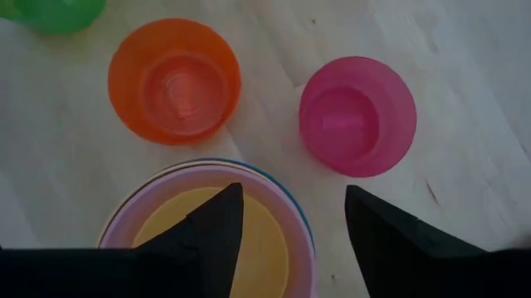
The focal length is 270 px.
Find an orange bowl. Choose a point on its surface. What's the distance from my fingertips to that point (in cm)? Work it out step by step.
Where the fingertips would meet: at (293, 195), depth ~ 10.9 cm
Orange bowl: at (176, 81), depth ~ 28.5 cm
Forward = object depth - fingertip depth = 28.5 - 10.9 = 17.6 cm
Right of the fingertips ~ -10.7 cm
Down from the fingertips ~ -9.1 cm
Straight-line distance = sqrt(forward**2 + right**2 + down**2) = sqrt(17.6**2 + (-10.7)**2 + (-9.1)**2) = 22.5 cm
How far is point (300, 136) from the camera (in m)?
0.297
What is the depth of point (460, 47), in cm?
32.7
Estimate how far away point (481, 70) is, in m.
0.328
